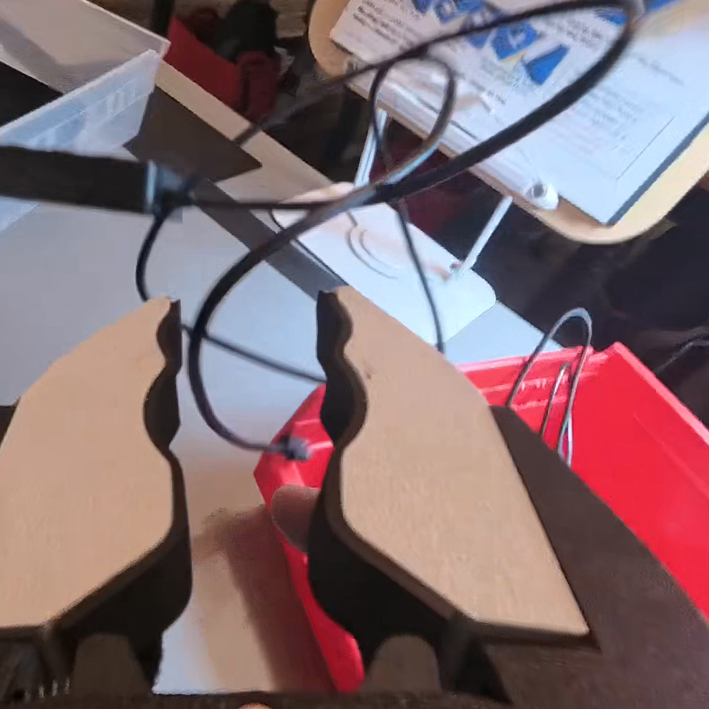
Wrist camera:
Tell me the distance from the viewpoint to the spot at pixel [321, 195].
Roughly 65.4 cm
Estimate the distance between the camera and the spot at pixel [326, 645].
Roughly 29.4 cm
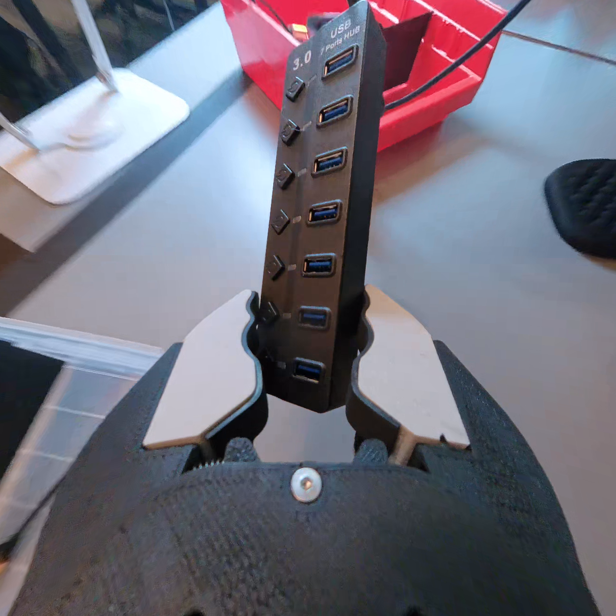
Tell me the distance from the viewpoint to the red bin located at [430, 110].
Roughly 29.9 cm
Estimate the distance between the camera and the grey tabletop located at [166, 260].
Roughly 28.2 cm
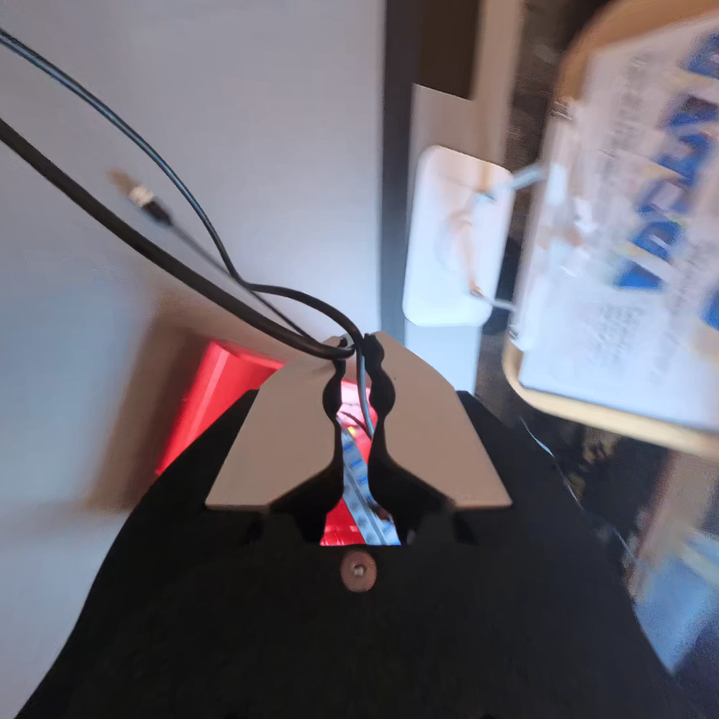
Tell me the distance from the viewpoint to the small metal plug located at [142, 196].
Roughly 26.0 cm
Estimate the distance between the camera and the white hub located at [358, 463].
Roughly 35.9 cm
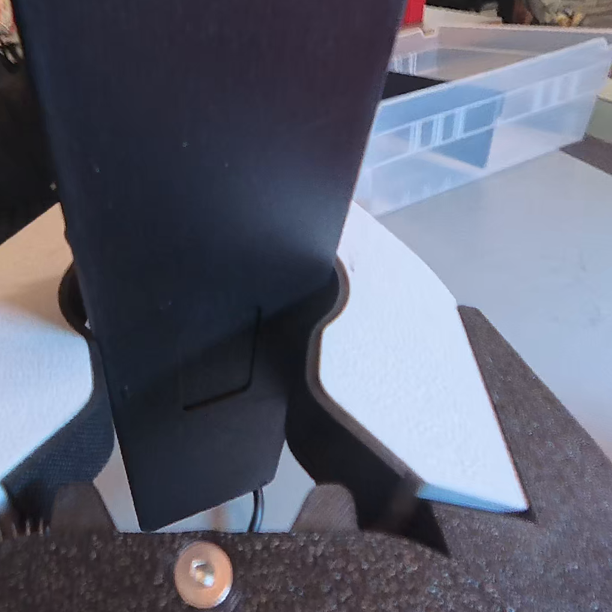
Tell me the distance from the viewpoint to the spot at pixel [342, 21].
Roughly 5.7 cm
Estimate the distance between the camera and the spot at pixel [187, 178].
Roughly 6.3 cm
